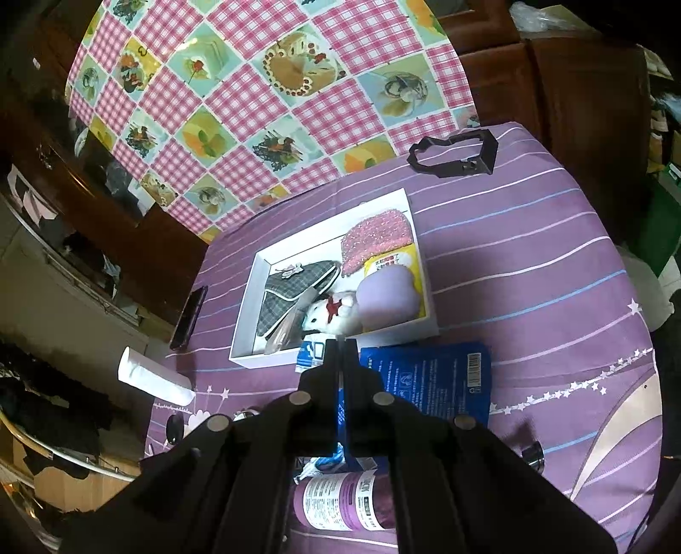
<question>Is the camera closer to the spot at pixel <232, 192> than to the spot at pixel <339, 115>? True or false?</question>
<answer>false</answer>
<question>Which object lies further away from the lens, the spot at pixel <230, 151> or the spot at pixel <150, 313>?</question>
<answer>The spot at pixel <150, 313>, it's more distant.</answer>
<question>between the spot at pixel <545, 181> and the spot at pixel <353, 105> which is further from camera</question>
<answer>The spot at pixel <353, 105>, it's more distant.</answer>
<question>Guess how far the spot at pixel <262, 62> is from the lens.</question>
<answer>Around 298 millimetres.</answer>
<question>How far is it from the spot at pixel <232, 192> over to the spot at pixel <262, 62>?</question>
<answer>About 324 millimetres, straight-line.</answer>
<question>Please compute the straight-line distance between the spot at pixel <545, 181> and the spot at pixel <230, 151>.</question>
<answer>Best guess: 551 millimetres.</answer>
